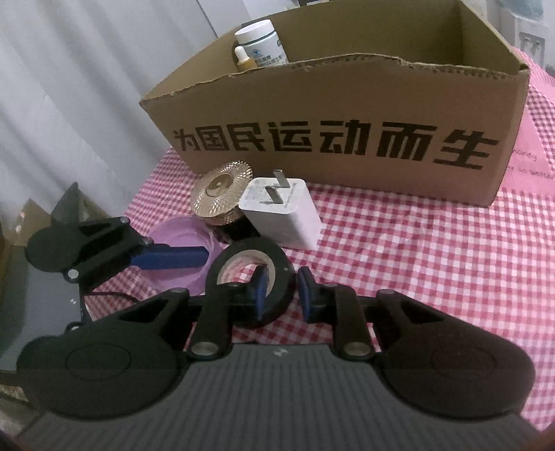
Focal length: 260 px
Estimate the distance from the camera to the translucent purple plastic lid at (173, 232). Report lengths in cm. No need to be exact. Return JSON.
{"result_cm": 25}
Which lies at a shorter distance from the camera: the point at (235, 366) or the point at (231, 252)? Return JSON.
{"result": "point at (235, 366)"}
From the camera's point of view, is the point at (487, 302) or the point at (284, 170) farther away? Return JSON.
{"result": "point at (284, 170)"}
Quick one: depth of the white plastic charger block at (281, 212) (cm)? No need to be exact. Return JSON.
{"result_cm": 16}
depth of the brown corrugated cardboard box at (347, 115)
Report lengths in cm. No need to be exact. Return JSON.
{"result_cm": 15}
